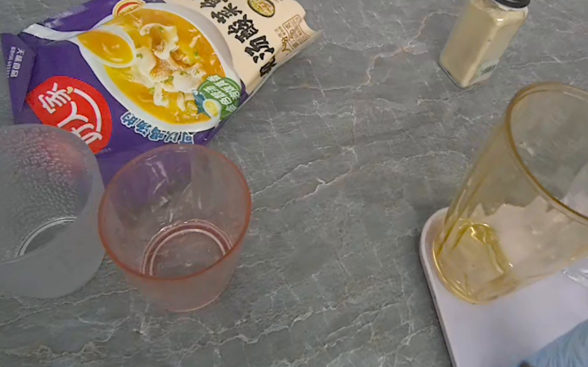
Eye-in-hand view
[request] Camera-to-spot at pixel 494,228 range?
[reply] roughly 22.9 cm
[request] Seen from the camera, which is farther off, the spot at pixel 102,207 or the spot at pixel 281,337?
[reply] the spot at pixel 281,337
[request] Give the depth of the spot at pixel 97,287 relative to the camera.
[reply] roughly 29.6 cm
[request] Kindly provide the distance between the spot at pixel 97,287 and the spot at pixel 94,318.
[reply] roughly 1.7 cm
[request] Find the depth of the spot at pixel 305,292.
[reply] roughly 30.5 cm
